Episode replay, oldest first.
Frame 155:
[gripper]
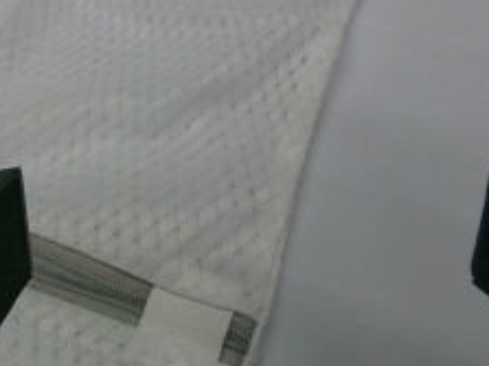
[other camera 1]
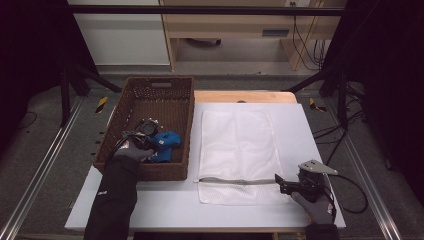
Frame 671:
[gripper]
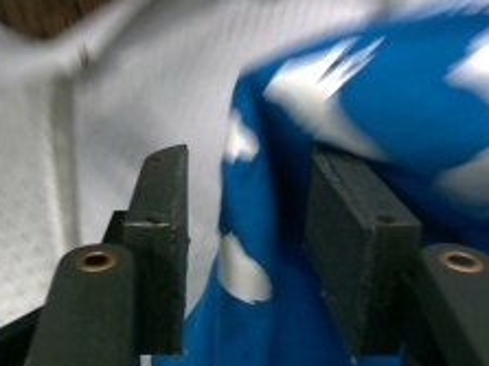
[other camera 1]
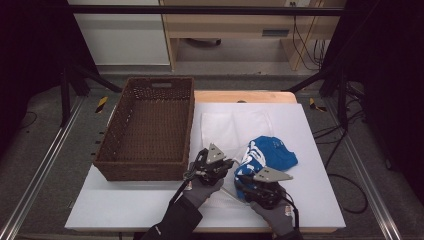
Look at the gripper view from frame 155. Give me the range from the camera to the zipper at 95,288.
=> roughly 13.9 cm
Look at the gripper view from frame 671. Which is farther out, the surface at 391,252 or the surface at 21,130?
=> the surface at 21,130
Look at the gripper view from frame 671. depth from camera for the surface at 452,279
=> roughly 6.4 cm
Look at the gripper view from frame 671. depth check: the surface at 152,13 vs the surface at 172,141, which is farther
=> the surface at 152,13
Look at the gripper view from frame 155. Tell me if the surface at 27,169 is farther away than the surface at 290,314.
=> yes
